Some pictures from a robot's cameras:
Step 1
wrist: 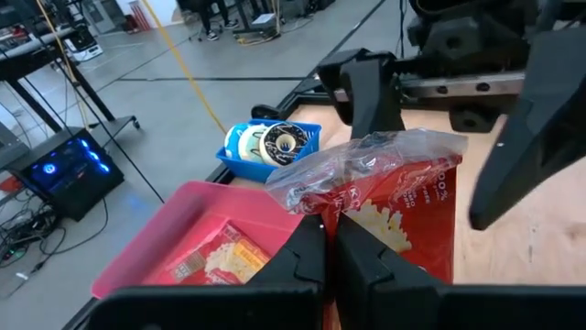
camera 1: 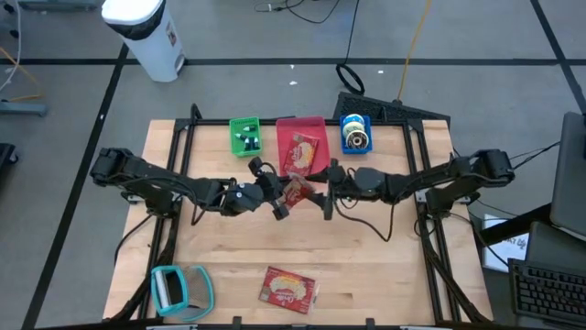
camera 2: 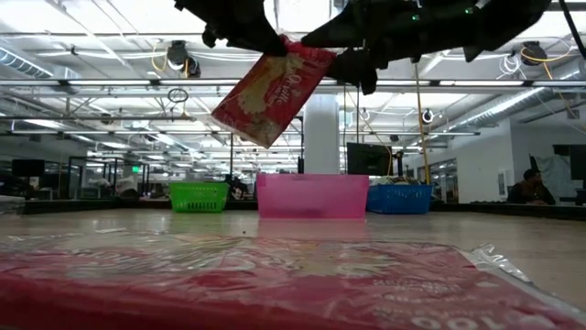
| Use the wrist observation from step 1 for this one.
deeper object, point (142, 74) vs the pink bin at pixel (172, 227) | point (142, 74) |
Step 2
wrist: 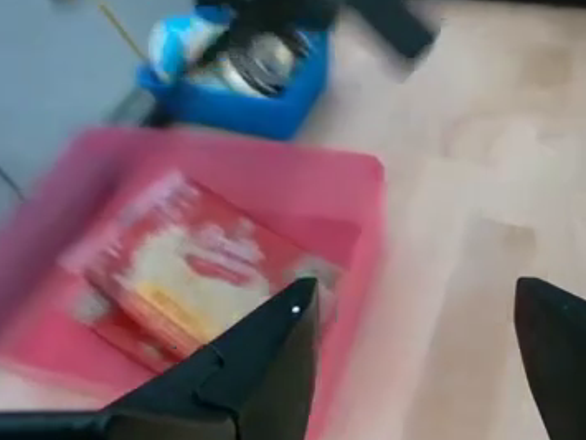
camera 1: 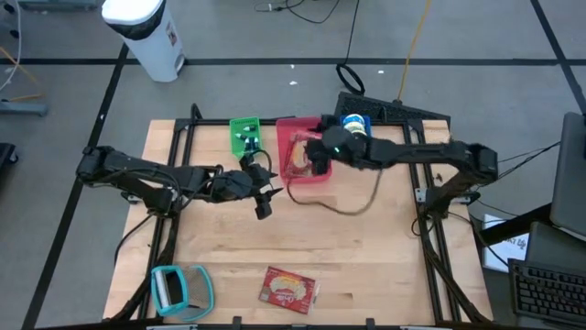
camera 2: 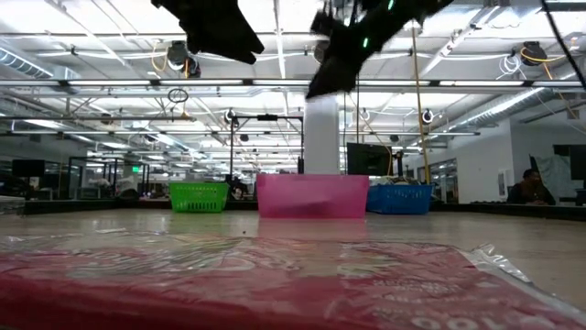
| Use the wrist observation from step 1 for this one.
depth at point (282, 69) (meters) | 3.16 |
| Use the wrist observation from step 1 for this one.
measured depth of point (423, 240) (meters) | 0.12 |
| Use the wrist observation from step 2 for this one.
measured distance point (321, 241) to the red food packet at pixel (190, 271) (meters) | 0.10 |
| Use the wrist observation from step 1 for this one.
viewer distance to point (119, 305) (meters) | 0.04 |
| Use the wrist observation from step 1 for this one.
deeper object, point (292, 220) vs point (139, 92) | point (139, 92) |
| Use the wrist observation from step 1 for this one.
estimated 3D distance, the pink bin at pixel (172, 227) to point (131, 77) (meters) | 4.73 |
